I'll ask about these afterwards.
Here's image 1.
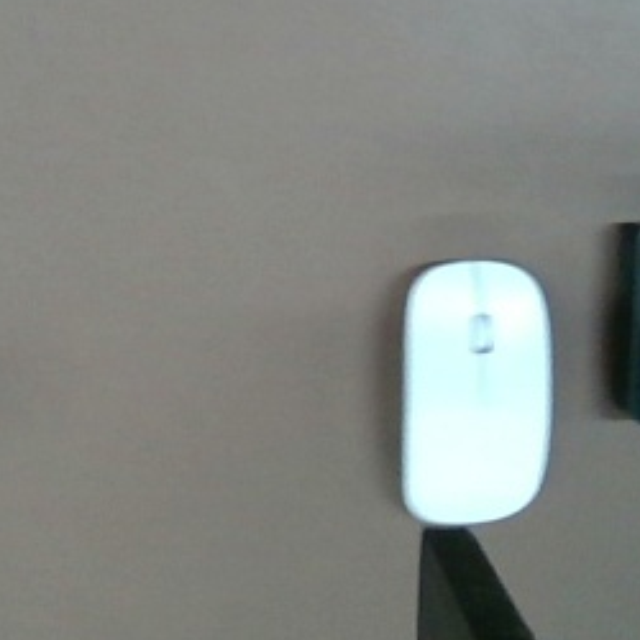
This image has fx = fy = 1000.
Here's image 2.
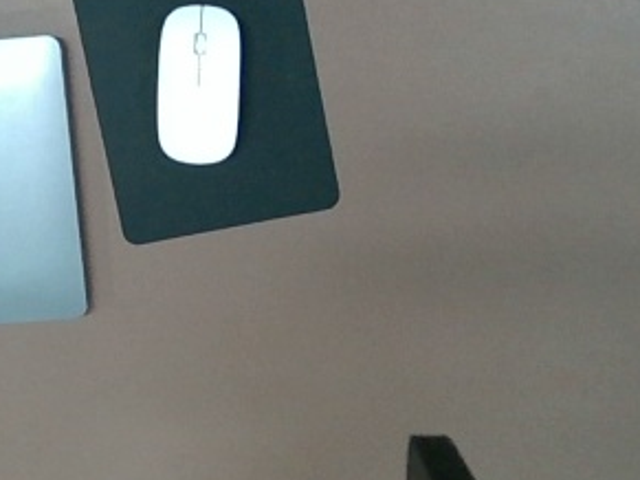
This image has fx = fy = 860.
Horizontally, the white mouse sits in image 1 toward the right.
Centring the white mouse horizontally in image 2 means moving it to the right.
